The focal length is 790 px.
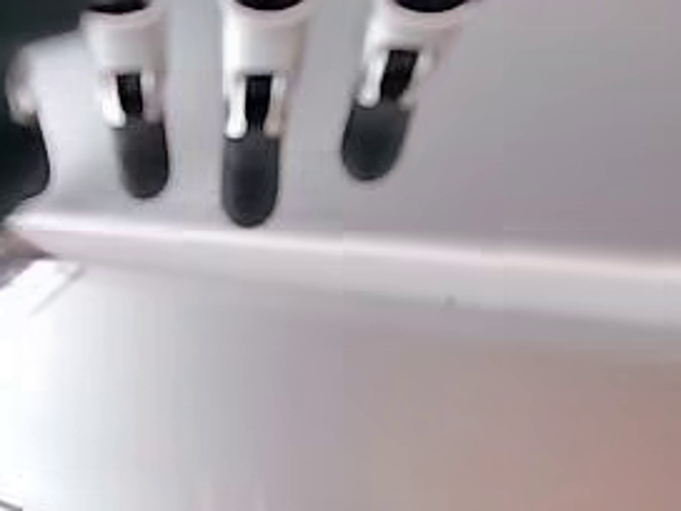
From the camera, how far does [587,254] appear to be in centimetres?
82.6

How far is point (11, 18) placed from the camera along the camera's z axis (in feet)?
0.219

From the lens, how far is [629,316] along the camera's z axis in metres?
0.832

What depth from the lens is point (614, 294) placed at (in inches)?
32.64

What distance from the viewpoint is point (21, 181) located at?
0.074 metres

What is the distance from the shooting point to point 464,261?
2.878 feet
